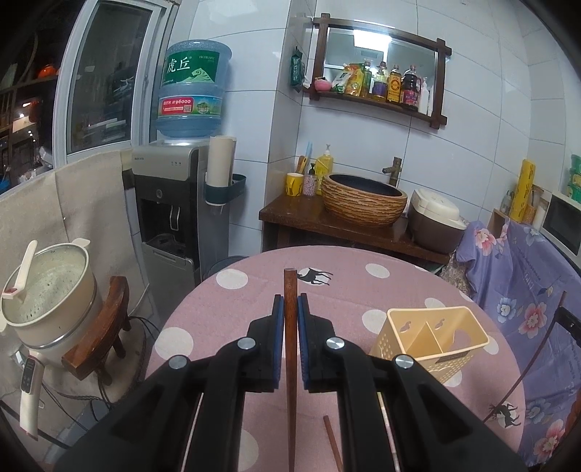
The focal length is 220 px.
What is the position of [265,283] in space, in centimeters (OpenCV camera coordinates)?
(-5.6, 8.6, 47.9)

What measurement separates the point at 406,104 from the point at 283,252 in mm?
915

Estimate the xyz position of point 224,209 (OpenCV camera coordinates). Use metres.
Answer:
(-0.282, -0.149, 0.919)

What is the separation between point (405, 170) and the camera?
1.049m

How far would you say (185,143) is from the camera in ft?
2.143

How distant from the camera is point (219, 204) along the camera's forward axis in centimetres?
72.5

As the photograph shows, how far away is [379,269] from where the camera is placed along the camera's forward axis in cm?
58.5

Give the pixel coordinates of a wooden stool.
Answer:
(100,334)

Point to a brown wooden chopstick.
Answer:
(291, 349)

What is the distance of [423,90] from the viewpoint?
2.491ft

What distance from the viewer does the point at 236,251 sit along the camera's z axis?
1.067 m

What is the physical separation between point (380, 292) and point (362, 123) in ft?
3.019

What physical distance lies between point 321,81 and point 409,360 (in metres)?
1.182

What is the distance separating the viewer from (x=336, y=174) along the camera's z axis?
1.024 meters

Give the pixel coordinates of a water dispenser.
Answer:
(171, 203)

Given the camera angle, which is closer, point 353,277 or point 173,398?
point 173,398

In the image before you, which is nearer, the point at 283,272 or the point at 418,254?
the point at 283,272

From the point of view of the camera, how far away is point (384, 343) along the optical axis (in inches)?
8.35

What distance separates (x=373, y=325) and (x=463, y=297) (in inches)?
13.89

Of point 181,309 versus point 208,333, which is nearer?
point 208,333

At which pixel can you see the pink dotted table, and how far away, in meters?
[232,320], 0.375 meters
